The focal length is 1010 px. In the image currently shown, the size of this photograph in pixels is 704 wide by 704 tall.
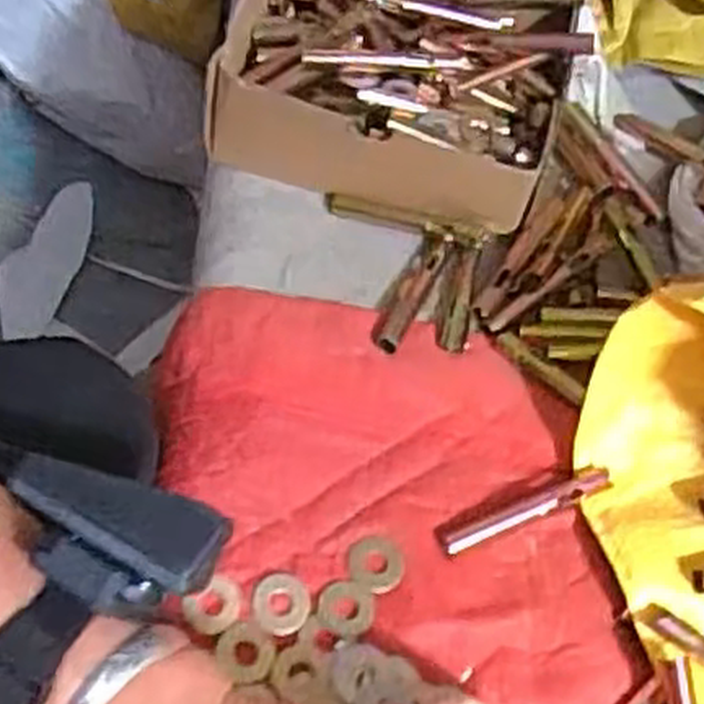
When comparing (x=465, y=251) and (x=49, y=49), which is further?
(x=49, y=49)

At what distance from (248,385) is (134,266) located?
594 mm

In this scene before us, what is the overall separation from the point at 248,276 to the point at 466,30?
0.179 metres

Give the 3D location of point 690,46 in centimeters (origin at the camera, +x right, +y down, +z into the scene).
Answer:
(21.3, -19.3, 64.7)

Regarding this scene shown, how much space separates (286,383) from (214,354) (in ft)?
0.139

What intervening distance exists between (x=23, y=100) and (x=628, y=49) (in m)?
0.688

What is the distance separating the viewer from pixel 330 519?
456 mm

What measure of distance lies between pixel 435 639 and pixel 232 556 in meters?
0.093

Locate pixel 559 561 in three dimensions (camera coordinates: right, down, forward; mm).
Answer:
(93, 94, 458)

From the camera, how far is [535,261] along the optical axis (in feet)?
1.771

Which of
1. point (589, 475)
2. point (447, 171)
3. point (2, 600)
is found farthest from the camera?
point (447, 171)

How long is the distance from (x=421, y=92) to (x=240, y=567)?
0.266 m

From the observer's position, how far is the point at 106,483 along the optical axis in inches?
12.80

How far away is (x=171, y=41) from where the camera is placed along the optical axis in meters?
1.026

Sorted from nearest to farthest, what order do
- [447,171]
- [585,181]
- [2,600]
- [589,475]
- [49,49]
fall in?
[2,600], [589,475], [447,171], [585,181], [49,49]

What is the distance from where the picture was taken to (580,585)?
45.1 centimetres

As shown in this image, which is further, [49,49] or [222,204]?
[49,49]

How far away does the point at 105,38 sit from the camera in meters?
0.997

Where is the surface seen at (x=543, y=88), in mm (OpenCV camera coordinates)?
(105, -144, 559)

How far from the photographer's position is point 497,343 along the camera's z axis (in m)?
0.521

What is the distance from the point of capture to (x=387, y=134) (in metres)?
0.523

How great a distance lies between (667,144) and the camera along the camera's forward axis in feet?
2.029

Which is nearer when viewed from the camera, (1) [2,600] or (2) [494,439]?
(1) [2,600]
